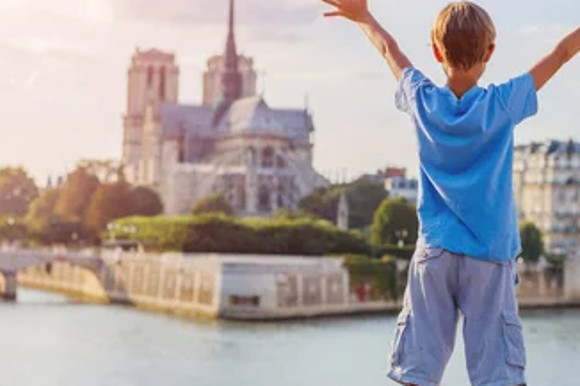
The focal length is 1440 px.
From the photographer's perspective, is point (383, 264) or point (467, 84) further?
point (383, 264)

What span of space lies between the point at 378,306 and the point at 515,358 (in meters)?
69.4

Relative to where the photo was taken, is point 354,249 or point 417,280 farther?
point 354,249

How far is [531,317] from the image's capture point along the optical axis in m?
74.6

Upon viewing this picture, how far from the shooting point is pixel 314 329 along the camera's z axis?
198 feet

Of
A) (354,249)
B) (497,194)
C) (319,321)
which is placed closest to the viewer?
(497,194)

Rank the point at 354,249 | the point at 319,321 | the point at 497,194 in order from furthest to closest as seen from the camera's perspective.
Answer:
1. the point at 354,249
2. the point at 319,321
3. the point at 497,194

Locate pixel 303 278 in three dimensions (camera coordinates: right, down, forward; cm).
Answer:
(64, 411, 6933)

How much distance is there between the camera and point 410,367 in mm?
4479

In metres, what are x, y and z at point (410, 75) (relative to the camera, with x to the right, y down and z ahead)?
(0.38, -0.38, 4.61)

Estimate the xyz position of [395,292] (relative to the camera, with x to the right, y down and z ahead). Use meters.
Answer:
(5.46, 5.14, 74.15)

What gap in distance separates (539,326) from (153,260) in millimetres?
22942

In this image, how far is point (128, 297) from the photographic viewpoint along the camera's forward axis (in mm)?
79455

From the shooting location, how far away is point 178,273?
73572mm

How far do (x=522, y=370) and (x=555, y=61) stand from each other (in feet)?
3.24

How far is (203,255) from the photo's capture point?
75.0 metres

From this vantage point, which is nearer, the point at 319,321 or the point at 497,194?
the point at 497,194

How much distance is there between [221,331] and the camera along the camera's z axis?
58339 mm

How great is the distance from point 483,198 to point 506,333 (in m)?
0.42

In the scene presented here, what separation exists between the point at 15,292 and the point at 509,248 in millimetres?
77036

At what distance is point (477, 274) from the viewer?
4.43m

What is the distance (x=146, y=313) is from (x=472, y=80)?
67.2m

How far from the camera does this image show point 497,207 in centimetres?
443
